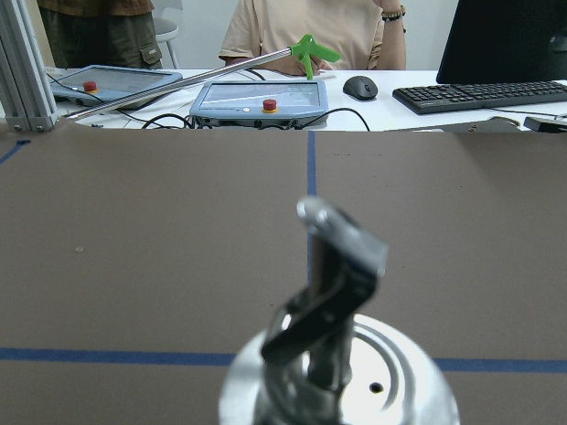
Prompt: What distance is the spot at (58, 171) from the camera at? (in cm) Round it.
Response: 52 cm

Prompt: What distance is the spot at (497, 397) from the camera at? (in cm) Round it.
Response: 27 cm

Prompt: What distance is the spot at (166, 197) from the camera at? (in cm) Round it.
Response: 47 cm

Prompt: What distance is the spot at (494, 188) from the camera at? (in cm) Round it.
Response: 49 cm

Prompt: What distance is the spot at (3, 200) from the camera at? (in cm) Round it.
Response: 47 cm

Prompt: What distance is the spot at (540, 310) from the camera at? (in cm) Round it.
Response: 33 cm

